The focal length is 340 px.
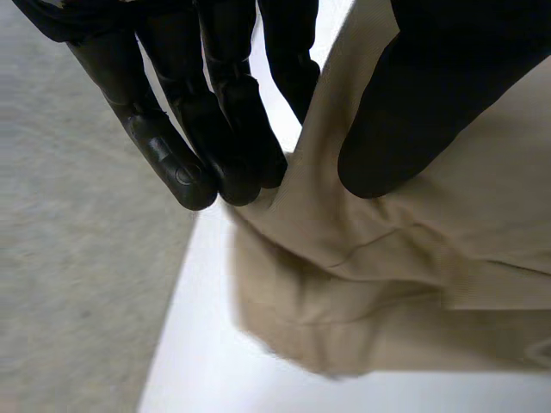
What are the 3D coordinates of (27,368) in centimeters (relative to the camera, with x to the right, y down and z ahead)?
(-28.6, 18.3, 38.4)

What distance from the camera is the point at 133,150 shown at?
0.477 meters

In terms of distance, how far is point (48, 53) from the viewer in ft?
1.422

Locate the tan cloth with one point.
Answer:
[387,259]

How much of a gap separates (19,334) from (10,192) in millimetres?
165

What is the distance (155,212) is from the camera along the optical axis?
19.04 inches

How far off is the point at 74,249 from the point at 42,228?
43 mm

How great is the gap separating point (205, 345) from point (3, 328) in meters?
0.235

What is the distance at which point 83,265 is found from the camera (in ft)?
1.399

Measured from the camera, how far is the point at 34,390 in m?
0.386

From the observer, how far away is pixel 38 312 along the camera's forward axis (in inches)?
15.57

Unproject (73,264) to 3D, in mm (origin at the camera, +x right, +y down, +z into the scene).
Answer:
(-254, 69, 421)

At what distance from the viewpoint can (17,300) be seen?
1.268ft

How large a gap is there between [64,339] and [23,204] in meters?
0.170

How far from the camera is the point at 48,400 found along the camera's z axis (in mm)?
392
